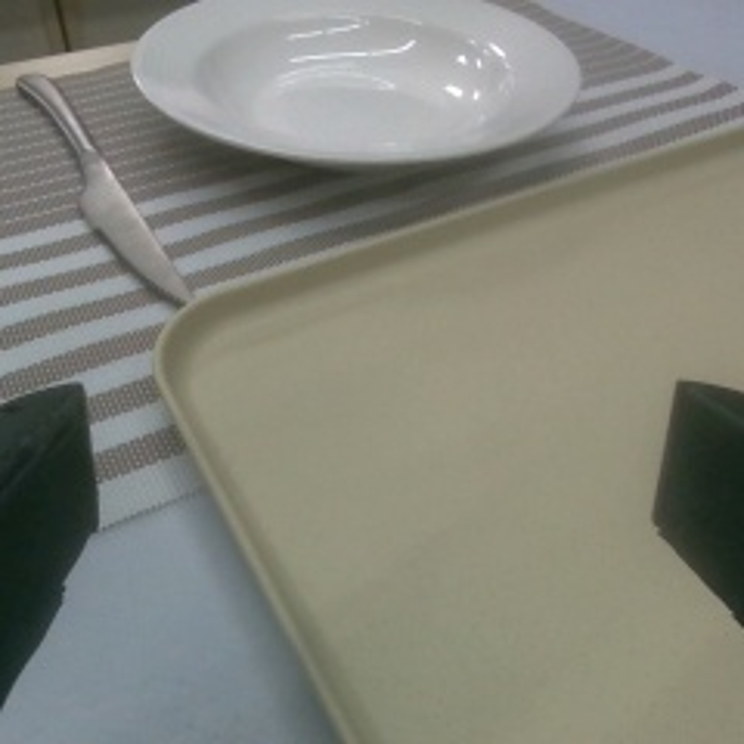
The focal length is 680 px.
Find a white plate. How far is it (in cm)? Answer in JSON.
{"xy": [327, 82], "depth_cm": 36.2}
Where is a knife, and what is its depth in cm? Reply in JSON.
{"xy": [106, 206], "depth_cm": 28.2}
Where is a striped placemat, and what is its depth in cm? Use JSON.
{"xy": [7, 311], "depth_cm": 24.0}
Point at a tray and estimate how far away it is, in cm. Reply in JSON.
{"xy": [416, 389], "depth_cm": 21.5}
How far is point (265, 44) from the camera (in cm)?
36.5
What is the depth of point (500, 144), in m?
0.265
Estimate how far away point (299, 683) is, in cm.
15.6
